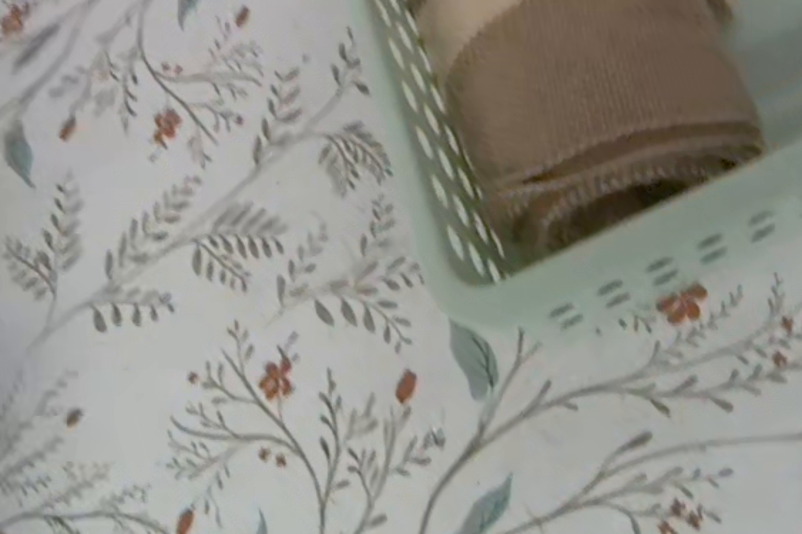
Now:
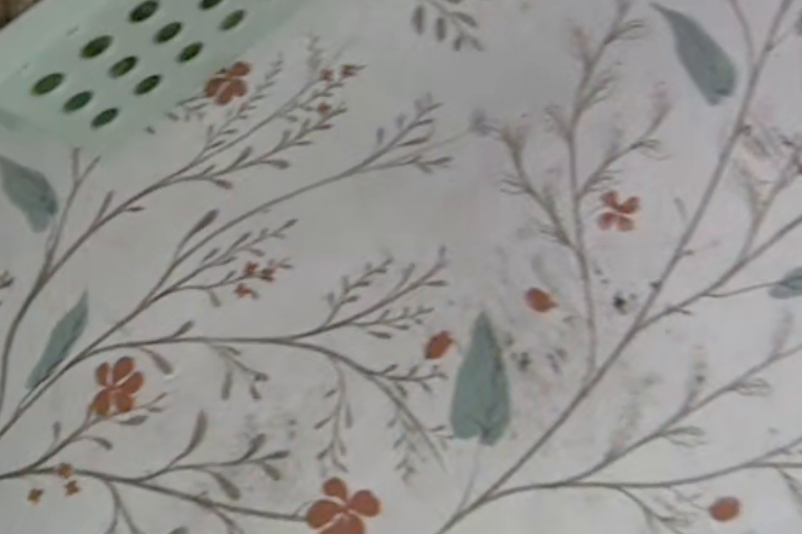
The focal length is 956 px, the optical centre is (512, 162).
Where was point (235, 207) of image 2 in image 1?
[670, 436]
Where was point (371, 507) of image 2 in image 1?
out of view
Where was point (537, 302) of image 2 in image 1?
out of view
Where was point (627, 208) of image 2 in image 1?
out of view
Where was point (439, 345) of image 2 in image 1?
out of view
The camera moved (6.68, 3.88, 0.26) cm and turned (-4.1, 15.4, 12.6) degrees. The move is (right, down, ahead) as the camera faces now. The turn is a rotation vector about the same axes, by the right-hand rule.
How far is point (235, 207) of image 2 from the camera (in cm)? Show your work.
Same point in image 1: (670, 436)
Lens distortion: small, but non-square pixels can throw off triangulation
Depth ~ 28.9 cm
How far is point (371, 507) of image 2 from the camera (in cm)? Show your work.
Same point in image 1: out of view, so can't triangulate
Depth ~ 26.1 cm
